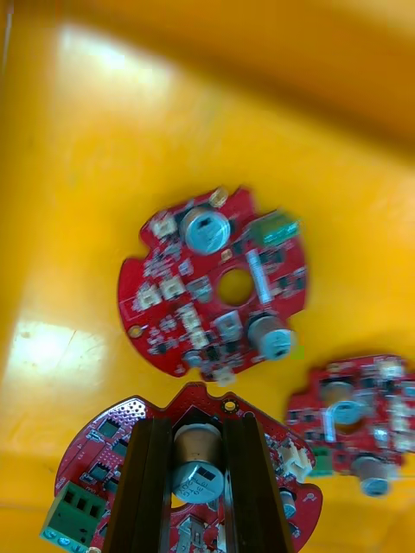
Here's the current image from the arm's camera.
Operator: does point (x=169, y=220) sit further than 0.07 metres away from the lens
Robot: Yes
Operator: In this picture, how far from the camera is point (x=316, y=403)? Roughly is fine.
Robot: 0.19 metres
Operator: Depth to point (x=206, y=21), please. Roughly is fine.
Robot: 0.13 metres
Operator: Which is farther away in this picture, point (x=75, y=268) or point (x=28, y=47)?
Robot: Point (x=75, y=268)
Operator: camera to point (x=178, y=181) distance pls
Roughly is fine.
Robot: 0.15 metres
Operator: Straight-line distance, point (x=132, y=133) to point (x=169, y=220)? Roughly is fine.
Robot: 0.04 metres
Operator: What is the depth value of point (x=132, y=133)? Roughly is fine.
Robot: 0.14 metres
